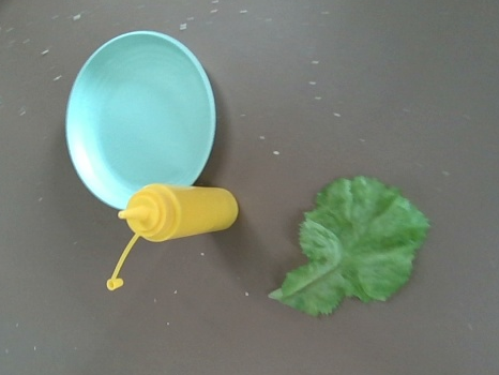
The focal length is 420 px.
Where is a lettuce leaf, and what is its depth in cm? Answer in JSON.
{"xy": [363, 233], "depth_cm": 40.1}
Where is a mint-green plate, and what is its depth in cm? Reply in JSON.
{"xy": [141, 100], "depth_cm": 48.2}
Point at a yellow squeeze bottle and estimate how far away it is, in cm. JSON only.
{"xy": [163, 212], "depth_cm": 32.0}
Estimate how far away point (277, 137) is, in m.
0.432
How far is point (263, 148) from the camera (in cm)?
44.0
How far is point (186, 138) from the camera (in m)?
0.463
